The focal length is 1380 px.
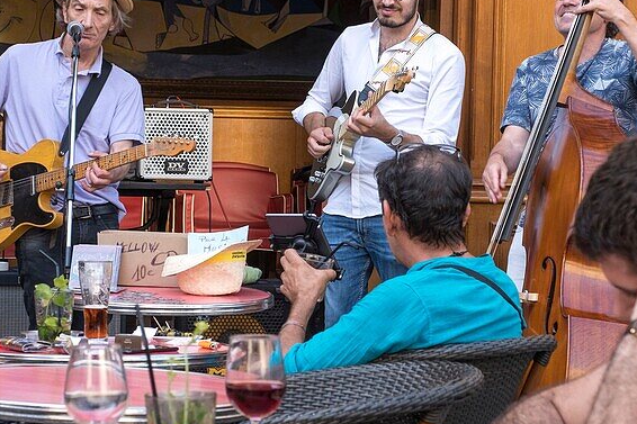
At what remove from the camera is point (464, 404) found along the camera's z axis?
119 inches

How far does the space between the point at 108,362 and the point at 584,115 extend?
8.20 feet

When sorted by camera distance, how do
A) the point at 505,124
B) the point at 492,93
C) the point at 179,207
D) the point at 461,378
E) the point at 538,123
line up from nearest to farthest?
1. the point at 461,378
2. the point at 538,123
3. the point at 505,124
4. the point at 492,93
5. the point at 179,207

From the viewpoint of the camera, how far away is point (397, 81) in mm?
4992

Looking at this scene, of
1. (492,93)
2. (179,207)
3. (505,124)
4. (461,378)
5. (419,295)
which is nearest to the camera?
(461,378)

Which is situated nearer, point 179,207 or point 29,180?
point 29,180

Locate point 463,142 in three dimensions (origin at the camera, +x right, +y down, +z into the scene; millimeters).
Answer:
(637, -308, 6134)

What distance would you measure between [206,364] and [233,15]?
8.16m

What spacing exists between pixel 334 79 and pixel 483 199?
105cm

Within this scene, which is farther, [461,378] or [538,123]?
[538,123]

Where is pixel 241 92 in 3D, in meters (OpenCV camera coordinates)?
(-0.63, -0.97, 11.27)

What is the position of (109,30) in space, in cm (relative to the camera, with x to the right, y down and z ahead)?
(-82, -71, 538)

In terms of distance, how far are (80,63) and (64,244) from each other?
749 millimetres

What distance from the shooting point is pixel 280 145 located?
1117 centimetres

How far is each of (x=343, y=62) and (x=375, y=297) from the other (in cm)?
253

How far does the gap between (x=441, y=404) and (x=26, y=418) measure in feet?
2.37

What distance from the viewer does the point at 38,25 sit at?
1116 centimetres

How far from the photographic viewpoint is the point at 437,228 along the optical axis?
3131mm

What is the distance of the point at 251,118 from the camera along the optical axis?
11.2m

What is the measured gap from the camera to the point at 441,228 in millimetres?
3133

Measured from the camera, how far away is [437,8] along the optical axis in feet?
20.6

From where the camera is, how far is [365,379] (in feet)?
8.67

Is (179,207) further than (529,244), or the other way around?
(179,207)
